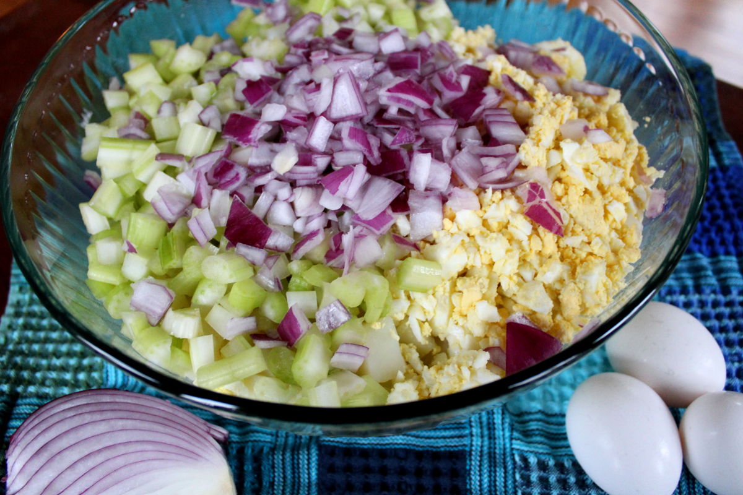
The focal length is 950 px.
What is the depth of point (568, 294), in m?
0.402
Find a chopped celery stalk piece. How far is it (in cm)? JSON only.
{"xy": [231, 369], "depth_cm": 38.1}
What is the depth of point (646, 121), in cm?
47.9
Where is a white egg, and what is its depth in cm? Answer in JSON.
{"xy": [669, 353], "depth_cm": 43.7}
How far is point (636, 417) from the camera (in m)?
0.412
